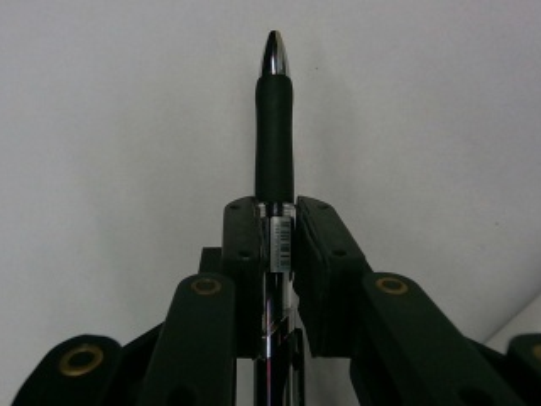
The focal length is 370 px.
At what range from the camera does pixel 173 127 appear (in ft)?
0.480

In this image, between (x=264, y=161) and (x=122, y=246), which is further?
(x=122, y=246)

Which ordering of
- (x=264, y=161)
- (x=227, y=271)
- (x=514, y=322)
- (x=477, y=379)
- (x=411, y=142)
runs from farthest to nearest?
(x=411, y=142) → (x=514, y=322) → (x=264, y=161) → (x=227, y=271) → (x=477, y=379)

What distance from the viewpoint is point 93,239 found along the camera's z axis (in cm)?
13.8

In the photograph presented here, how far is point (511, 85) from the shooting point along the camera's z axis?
0.138 m

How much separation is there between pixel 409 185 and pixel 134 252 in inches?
4.07

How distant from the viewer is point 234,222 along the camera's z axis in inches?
3.32

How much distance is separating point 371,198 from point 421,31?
70 mm

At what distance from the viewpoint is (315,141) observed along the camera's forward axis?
0.140 m

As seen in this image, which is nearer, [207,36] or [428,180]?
[428,180]

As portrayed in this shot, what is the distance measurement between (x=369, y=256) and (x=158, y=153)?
0.089 m

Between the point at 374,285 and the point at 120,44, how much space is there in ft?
0.494

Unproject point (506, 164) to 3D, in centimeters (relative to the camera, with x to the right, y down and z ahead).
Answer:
(8.1, -1.3, 13.2)

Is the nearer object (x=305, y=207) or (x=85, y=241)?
(x=305, y=207)

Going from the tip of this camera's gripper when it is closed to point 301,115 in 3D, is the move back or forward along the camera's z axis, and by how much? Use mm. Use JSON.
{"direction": "forward", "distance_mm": 30}

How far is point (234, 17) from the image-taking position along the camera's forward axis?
15.6cm

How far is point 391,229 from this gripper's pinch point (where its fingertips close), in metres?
0.045

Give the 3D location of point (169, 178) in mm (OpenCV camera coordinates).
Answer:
(-39, -10, 141)

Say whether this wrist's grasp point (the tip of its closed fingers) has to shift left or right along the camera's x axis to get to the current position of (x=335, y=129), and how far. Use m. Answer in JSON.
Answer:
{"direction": "right", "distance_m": 0.024}

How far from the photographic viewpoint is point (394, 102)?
141 millimetres

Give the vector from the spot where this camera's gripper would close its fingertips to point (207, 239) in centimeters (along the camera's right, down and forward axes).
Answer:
(-2.4, 0.7, 2.2)

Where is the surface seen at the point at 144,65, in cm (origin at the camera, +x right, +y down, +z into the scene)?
(-5.5, -6.0, 15.5)

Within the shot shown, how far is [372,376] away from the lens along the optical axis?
6.5 cm

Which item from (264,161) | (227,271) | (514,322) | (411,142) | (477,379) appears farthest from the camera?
(411,142)

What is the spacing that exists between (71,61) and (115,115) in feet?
0.123

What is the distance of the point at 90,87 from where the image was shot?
15.5 centimetres

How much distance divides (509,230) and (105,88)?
16.3 cm
